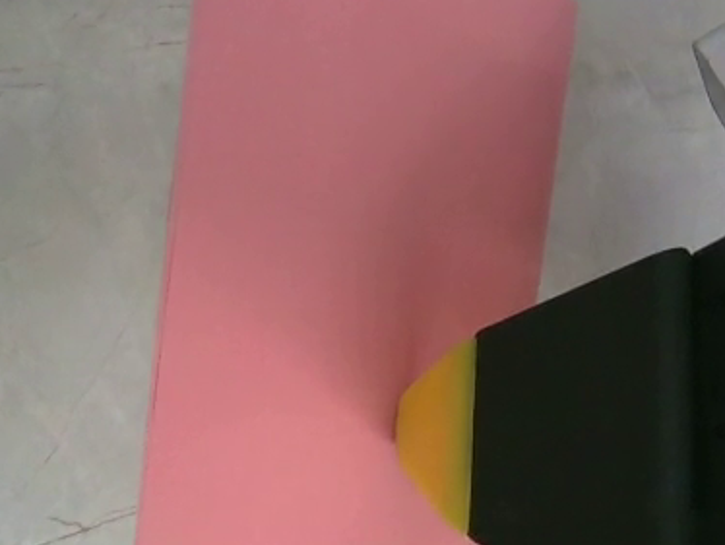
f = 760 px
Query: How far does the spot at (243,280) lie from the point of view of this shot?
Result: Around 157 millimetres.
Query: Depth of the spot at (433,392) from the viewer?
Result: Around 148 millimetres.
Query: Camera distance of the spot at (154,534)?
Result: Around 149 millimetres.
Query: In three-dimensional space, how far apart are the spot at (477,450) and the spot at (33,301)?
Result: Around 82 millimetres.
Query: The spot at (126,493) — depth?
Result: Around 145 millimetres.
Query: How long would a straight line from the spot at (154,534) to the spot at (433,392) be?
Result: Around 63 millimetres.
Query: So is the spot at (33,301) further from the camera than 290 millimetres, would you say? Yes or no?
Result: No.
